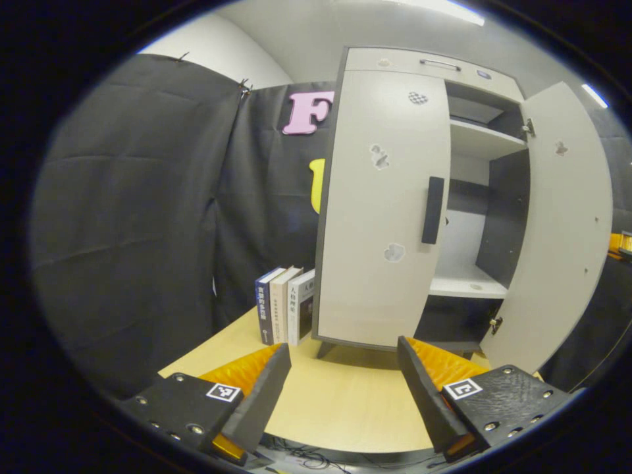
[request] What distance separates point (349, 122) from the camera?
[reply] 0.42m
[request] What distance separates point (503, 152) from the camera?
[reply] 0.40m
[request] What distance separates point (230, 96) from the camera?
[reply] 0.90m
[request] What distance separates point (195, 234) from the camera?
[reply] 0.90m
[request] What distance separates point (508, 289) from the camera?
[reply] 0.36m
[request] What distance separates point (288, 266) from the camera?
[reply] 1.04m
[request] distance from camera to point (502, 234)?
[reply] 0.46m
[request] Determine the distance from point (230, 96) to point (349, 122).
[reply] 1.00m
